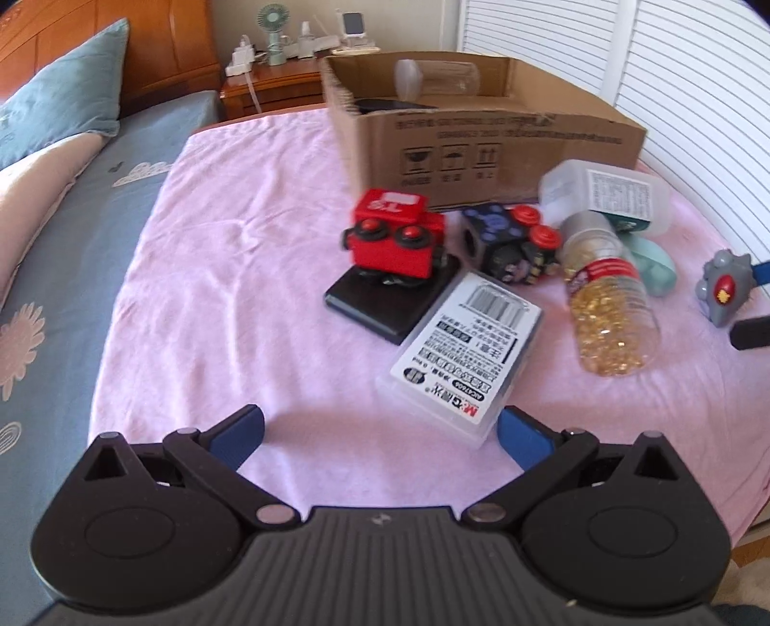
Grasp planning: width of the labelled plastic case? No need to be exact.
5 centimetres
I'd like the distance from the camera to the wooden nightstand. No need to be exact.
71 centimetres
Distance, the wooden nightstand at (270, 86) to the red toy at (392, 236)? No need to be exact.
81 centimetres
Which is further off, the black cube or the labelled plastic case?
the black cube
